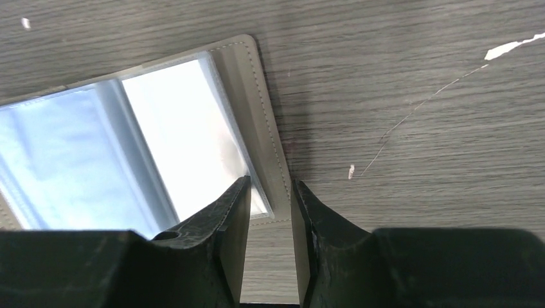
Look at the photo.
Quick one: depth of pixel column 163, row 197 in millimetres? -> about 166mm
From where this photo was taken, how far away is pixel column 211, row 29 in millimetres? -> about 132mm
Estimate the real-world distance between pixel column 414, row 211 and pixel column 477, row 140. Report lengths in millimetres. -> about 47mm
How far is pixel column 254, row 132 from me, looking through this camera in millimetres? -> about 147mm
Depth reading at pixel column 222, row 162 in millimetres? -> about 155mm
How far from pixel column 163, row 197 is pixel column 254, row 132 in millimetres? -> about 70mm
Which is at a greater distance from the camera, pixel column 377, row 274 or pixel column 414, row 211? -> pixel column 414, row 211
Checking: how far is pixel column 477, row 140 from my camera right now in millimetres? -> about 134mm
